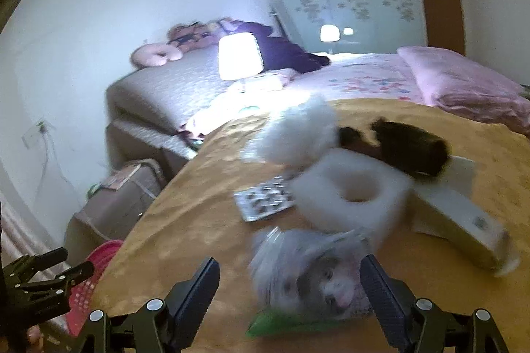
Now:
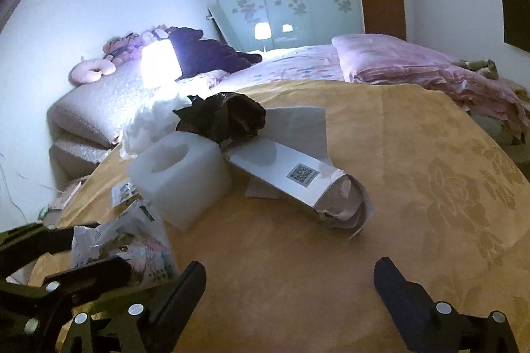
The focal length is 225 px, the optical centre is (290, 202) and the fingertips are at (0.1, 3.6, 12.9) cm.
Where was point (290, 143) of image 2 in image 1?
[454, 187]
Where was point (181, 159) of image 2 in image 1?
[381, 190]
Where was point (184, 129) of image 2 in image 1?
[355, 149]
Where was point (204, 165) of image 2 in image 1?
[403, 200]
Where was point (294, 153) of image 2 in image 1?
[462, 197]
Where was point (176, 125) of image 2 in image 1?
[338, 140]
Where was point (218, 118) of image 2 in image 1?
[414, 153]
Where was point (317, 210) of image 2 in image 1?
[491, 255]
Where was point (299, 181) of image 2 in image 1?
[480, 229]
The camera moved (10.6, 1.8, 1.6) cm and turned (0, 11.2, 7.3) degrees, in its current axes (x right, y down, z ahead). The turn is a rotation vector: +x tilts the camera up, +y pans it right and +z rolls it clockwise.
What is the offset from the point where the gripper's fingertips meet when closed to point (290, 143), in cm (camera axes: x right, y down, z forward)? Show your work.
In image 1: (454, 187)
Lens distortion: too large to triangulate
Estimated depth: about 17.6 cm
Right of the camera = (x - centre x) * depth / focal length = (290 - 290) * 17.6 / 225 = 0.0 cm
Down from the camera = (y - centre y) * depth / focal length = (143 - 202) * 17.6 / 225 = -4.6 cm
Offset = (right, down, depth) - fingertips = (0.0, -4.6, 17.6) - (0.1, 3.6, 12.9) = (-0.1, -8.2, 4.7) cm
Would closing now pinch that exact spot? no
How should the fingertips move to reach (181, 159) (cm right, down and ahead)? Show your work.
In image 1: (381, 190)
Lens distortion: too large to triangulate
Estimated depth: about 14.9 cm
Right of the camera: about -8.0 cm
Down from the camera: about -3.2 cm
Offset = (right, down, depth) - fingertips = (-8.0, -3.2, 14.9) - (0.1, 3.6, 12.9) = (-8.1, -6.8, 2.0) cm
Would closing now pinch that exact spot? no
